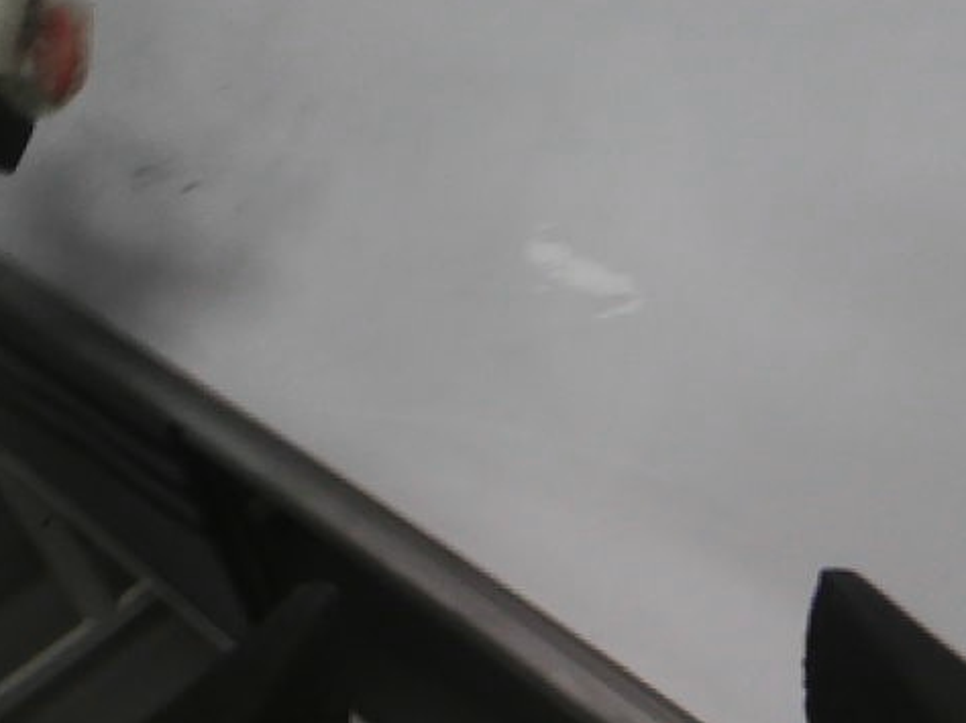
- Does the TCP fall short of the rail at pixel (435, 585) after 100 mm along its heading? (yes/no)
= yes
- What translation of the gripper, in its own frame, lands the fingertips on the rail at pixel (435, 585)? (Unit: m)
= left: 0.050, down: 0.122, forward: 0.208
